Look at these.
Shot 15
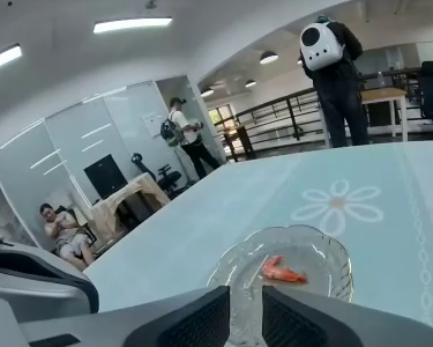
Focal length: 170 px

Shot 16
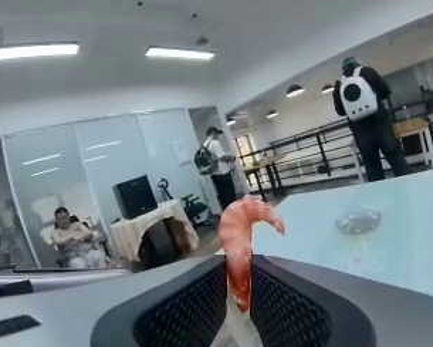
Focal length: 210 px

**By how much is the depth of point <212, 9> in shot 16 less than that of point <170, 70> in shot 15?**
514mm

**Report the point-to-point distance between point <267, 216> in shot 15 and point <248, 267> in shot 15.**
approximately 128mm

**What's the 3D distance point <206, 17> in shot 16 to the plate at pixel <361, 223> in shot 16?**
approximately 3960mm

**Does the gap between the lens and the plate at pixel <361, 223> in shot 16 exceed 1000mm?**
no

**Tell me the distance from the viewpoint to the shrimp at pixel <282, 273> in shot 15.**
approximately 160mm

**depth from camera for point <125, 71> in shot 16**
approximately 3484mm

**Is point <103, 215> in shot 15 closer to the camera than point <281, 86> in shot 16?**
yes

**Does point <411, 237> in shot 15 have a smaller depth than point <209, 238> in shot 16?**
yes

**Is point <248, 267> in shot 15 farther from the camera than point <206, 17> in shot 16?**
no

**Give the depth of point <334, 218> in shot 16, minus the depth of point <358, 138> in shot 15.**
-518mm

